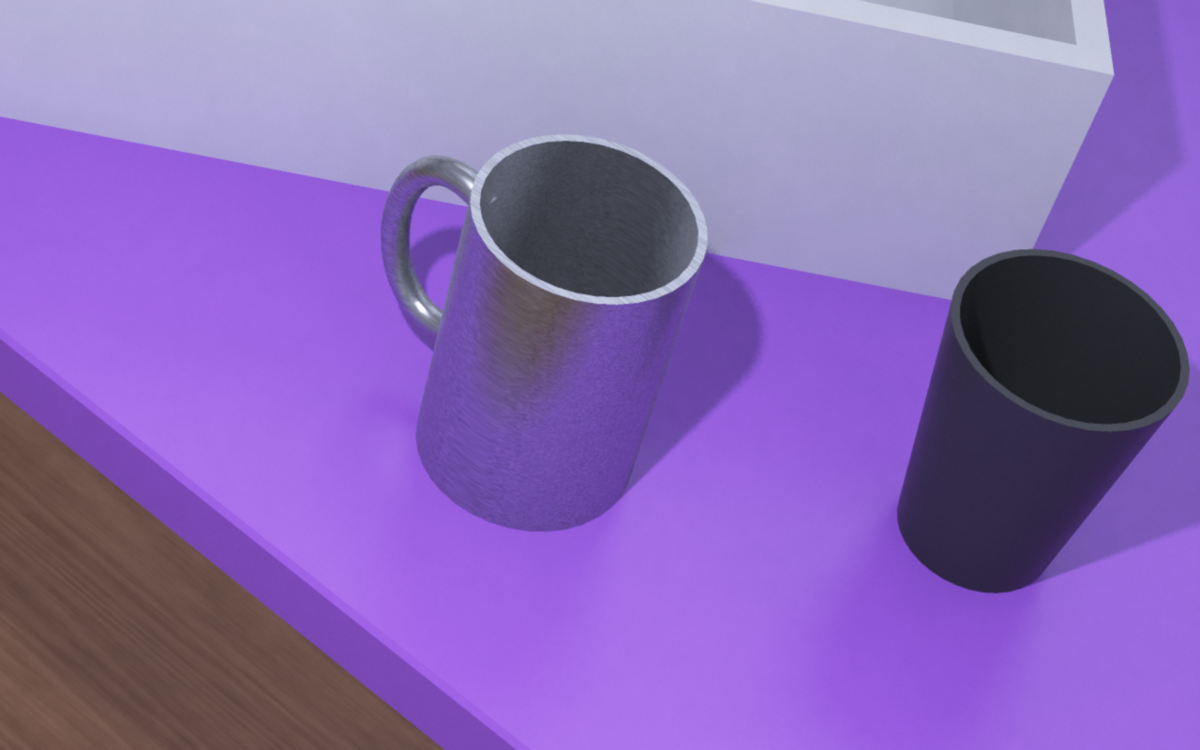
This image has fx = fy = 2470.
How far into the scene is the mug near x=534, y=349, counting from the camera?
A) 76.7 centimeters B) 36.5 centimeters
A
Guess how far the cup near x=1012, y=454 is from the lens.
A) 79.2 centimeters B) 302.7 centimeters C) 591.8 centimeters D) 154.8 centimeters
A
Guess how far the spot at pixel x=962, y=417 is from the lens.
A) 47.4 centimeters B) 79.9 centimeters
B
